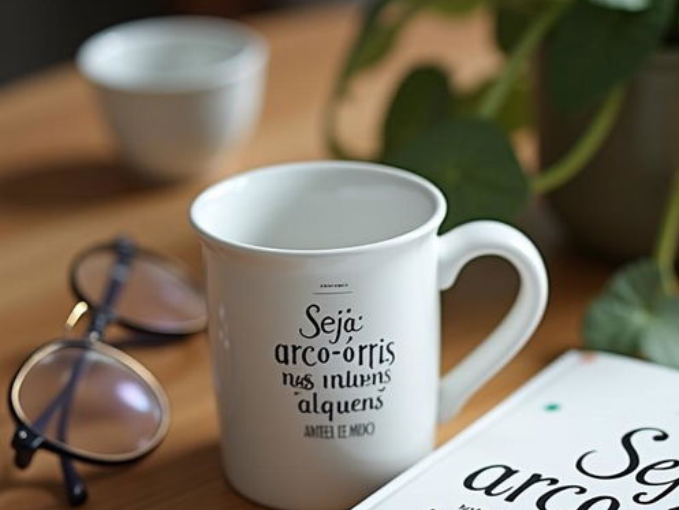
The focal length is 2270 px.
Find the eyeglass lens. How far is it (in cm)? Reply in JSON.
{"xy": [90, 404], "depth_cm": 81.5}
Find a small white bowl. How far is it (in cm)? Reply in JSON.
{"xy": [176, 89], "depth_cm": 98.2}
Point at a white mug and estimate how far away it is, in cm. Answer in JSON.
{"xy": [342, 326], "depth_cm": 73.0}
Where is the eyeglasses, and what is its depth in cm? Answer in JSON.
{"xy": [101, 372], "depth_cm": 82.5}
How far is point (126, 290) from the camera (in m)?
0.892
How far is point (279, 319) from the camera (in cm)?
73.1
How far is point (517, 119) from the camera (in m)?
0.990
